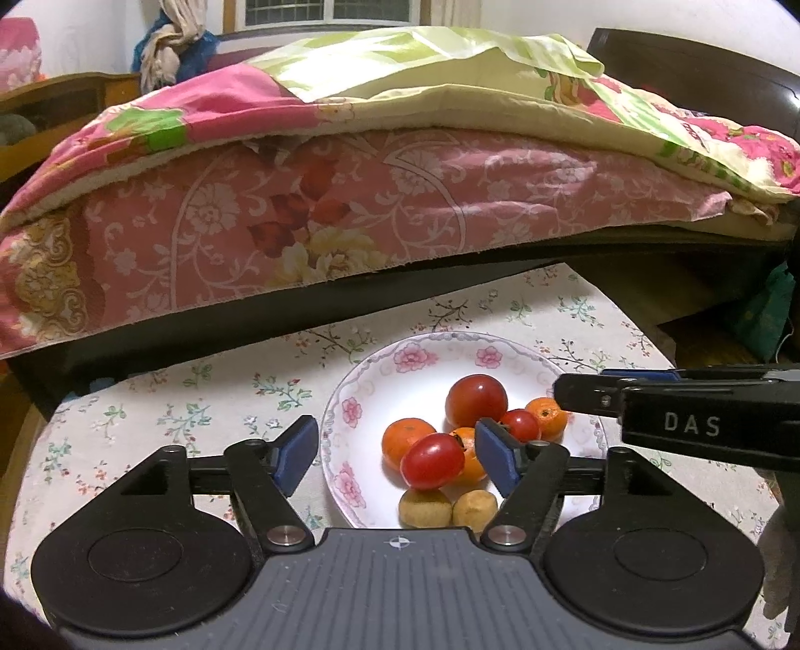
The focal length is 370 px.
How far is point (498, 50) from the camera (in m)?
0.318
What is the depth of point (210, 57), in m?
1.715
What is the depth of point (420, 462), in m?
0.190
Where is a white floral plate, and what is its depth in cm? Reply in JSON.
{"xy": [406, 380], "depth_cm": 27.7}
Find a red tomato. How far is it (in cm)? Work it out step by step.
Pixel: (431, 463)
Opposite edges: (403, 477), (461, 446)
Size in the image = sqrt((461 - 403)^2 + (477 - 446)^2) = 66 px
Real size: about 3.6 cm
Depth = focal length * real size / size in the image = 370 * 3.6 / 66 = 20.2 cm
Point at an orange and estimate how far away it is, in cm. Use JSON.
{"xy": [551, 418], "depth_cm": 23.0}
